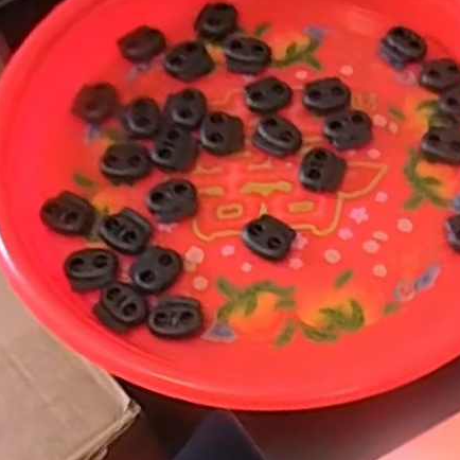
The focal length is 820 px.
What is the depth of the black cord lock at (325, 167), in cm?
36.0
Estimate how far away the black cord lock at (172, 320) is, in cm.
33.1
